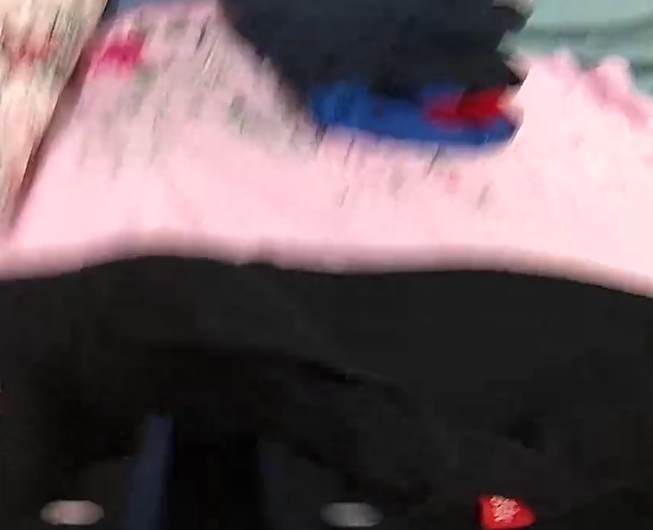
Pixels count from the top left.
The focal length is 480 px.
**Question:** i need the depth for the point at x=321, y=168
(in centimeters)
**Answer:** 31.2cm

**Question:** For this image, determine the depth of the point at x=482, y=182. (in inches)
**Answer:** 13.8in

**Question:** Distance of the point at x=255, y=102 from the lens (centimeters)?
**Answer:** 33.8cm

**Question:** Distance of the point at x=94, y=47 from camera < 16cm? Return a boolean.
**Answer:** False

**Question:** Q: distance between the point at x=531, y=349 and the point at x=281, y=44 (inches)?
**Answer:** 9.5in

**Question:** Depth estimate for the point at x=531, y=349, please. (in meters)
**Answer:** 0.238m

